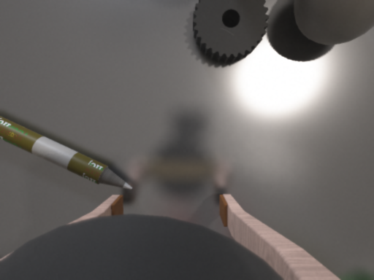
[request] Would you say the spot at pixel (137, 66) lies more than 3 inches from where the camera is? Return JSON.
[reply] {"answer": true}
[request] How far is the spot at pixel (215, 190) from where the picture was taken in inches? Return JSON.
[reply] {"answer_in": 6.5}
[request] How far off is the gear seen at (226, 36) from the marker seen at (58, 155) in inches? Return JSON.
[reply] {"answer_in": 5.0}
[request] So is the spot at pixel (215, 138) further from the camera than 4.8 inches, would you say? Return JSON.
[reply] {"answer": true}
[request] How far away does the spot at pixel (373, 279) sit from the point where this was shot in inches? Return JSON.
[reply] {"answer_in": 6.6}
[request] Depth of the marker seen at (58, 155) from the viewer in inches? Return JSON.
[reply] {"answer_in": 5.9}
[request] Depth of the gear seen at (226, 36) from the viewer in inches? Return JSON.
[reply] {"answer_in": 5.6}
